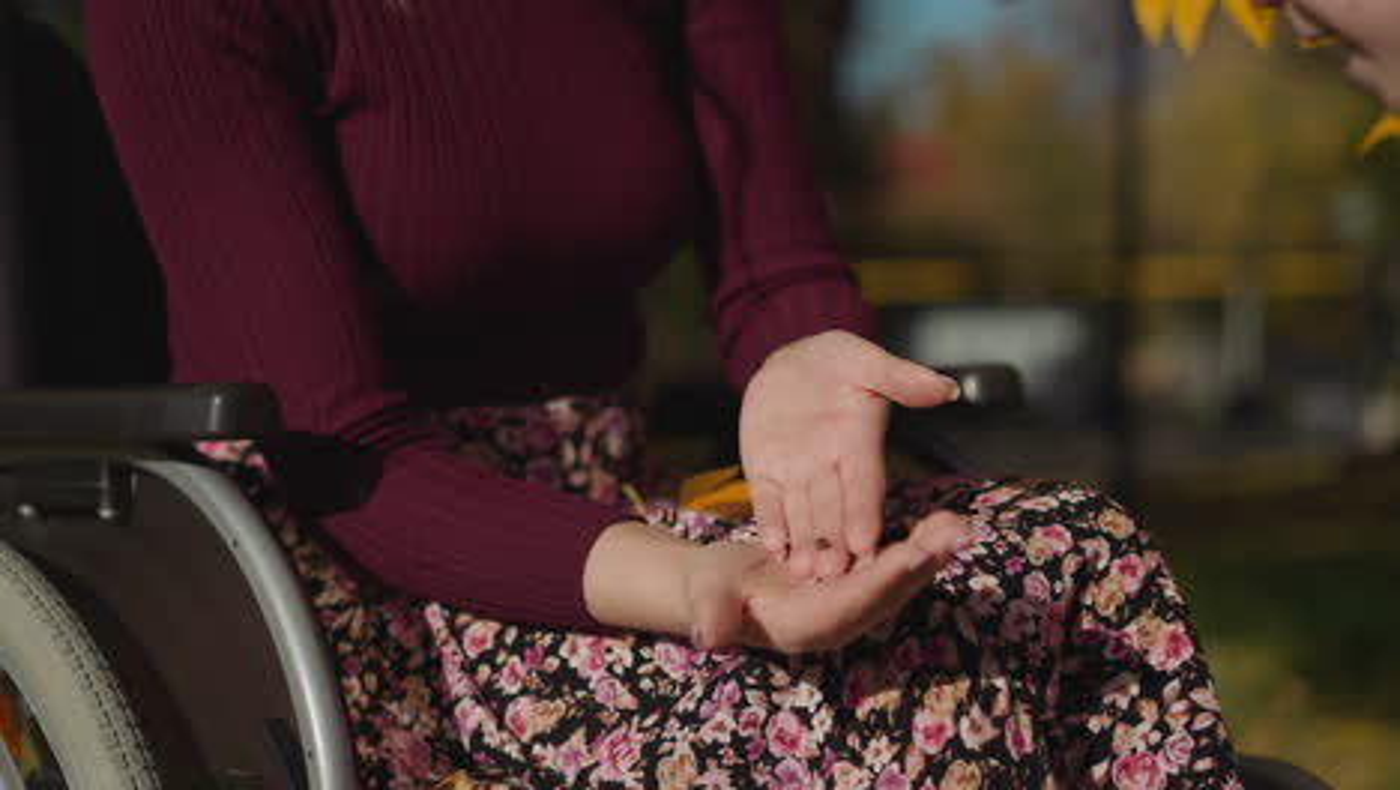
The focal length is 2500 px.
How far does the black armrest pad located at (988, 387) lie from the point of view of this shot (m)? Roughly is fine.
1.8 m
